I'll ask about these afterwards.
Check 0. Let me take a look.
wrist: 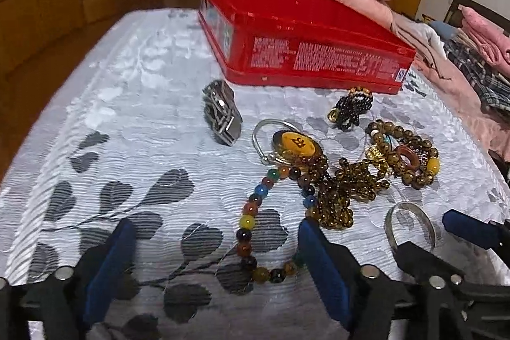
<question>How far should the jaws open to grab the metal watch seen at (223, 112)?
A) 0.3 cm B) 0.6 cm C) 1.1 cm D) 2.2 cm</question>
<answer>D) 2.2 cm</answer>
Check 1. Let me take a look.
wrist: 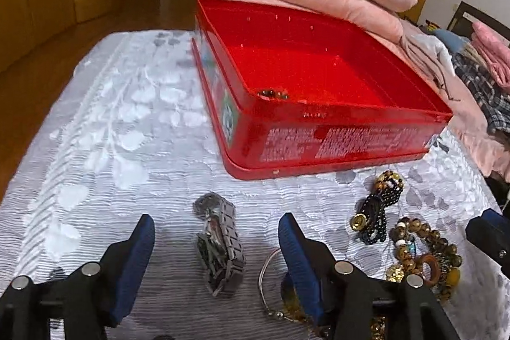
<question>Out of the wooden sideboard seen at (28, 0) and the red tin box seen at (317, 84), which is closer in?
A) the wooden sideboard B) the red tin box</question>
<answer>B) the red tin box</answer>
